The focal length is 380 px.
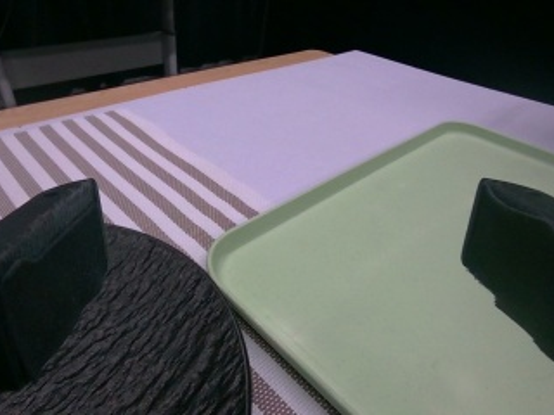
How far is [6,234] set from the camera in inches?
2.33

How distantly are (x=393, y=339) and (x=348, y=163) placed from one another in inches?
7.89

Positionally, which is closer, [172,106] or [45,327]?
[45,327]

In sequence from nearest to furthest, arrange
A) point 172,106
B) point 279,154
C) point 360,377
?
point 360,377 → point 279,154 → point 172,106

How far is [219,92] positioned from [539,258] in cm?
45.8

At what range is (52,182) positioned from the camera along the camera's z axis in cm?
28.9

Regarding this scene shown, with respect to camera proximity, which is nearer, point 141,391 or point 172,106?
point 141,391

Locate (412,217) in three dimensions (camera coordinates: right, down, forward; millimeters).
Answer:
(107, 8, 302)

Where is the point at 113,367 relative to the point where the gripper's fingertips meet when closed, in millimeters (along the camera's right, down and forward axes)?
(-75, 78, 61)

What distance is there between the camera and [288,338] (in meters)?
0.199

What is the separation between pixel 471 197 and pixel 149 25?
1886 millimetres

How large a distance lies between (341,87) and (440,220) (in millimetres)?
315

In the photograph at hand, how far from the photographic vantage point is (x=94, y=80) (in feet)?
5.531

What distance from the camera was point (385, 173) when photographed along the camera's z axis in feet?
1.146

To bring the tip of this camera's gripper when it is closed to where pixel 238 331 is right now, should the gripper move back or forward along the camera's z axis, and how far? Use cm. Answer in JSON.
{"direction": "forward", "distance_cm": 6.9}

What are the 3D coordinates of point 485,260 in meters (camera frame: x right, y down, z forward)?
(0.046, 0.012, 0.084)

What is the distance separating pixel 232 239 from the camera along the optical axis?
0.804ft

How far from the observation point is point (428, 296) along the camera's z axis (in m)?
0.236

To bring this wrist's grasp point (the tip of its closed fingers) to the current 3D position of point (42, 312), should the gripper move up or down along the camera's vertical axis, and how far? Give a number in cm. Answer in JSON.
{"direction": "down", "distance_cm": 2.2}

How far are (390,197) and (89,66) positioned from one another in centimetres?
169.2

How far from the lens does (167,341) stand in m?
0.177

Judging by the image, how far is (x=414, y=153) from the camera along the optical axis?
39.1cm

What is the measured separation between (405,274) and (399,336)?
2.03 inches

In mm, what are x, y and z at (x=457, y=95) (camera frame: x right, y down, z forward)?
(275, -170, 584)

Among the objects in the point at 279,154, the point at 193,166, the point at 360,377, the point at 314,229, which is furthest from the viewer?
the point at 279,154

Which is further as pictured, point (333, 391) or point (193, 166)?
point (193, 166)

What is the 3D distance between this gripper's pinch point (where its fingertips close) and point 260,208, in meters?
0.187
